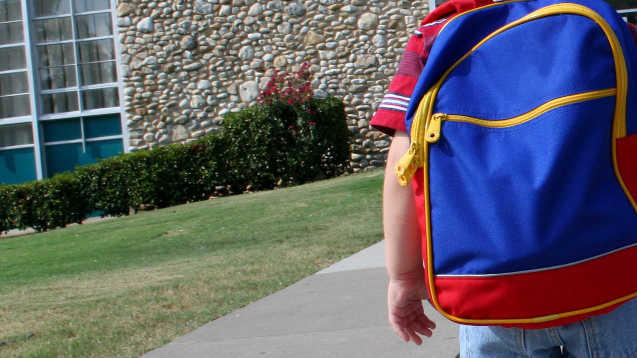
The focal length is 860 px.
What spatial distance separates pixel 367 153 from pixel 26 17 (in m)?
6.86

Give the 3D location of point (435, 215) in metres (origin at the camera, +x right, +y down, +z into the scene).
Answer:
(0.21, 0.07, 1.55)

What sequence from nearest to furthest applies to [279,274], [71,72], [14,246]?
[279,274]
[14,246]
[71,72]

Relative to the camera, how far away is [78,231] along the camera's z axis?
12077 mm

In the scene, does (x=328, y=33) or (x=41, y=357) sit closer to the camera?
(x=41, y=357)

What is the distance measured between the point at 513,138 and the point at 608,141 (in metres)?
0.17

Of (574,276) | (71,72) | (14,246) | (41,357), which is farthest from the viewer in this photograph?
(71,72)

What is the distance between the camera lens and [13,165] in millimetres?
17116

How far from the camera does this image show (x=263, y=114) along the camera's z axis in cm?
1444

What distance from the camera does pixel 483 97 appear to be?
1.50 m

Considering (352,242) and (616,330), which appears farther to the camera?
(352,242)

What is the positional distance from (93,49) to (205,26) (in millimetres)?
2248

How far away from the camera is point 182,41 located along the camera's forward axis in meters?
16.3

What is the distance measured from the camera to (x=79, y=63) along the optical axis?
55.2ft

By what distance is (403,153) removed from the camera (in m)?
1.64

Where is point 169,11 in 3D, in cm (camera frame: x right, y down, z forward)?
(-273, -311, 1628)

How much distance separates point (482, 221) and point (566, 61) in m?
0.31

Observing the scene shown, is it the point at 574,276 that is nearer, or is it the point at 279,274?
the point at 574,276

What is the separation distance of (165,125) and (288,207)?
21.4 feet

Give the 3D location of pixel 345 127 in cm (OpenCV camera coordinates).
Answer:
(48, -91, 1517)

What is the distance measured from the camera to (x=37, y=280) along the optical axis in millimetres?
7515

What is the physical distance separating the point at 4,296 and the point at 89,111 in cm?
1050

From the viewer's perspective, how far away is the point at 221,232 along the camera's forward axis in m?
9.15
